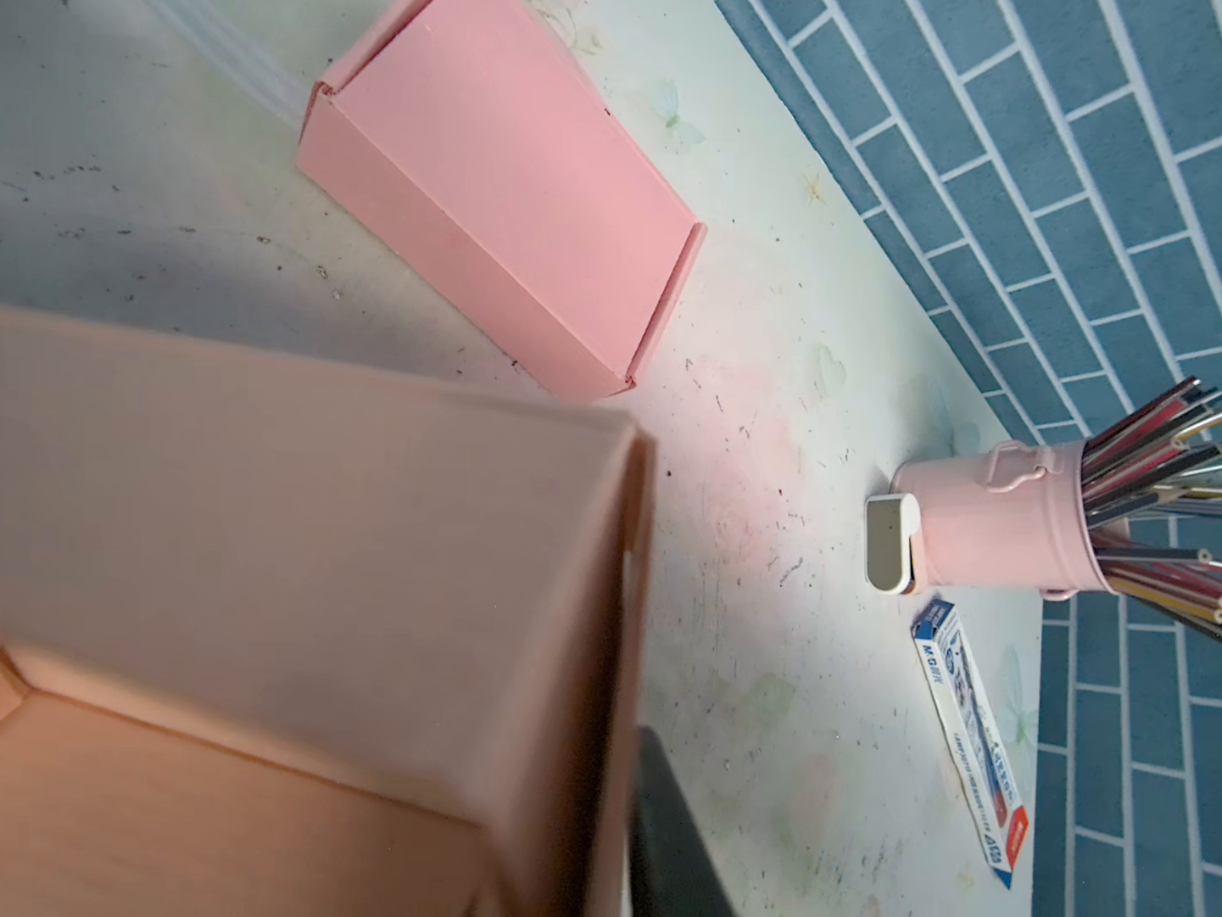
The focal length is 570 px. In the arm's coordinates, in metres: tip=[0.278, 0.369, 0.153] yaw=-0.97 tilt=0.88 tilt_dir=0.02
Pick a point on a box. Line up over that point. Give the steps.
Box: pixel (469, 144)
Going straight down, the gripper lands at: (366, 663)
Offset right in the image ≈ 0.012 m
Offset up in the image ≈ 0.177 m
Image right, in the arm's axes = (cos(yaw), sin(yaw)) = (cos(-0.97), sin(-0.97)) = (0.565, -0.825)
Image up, in the arm's axes = (-sin(yaw), cos(yaw)) = (0.825, 0.565)
Move = offset right * image right + offset up * image up = 0.012 * (0.565, -0.825) + 0.177 * (0.825, 0.565) = (0.153, 0.090) m
Goal = tip + move = (0.278, 0.369) + (0.153, 0.090) = (0.431, 0.459) m
Distance to move = sqrt(0.153^2 + 0.090^2) = 0.178 m
Lined up already (within 0.02 m)? 0.178 >= 0.02, so no
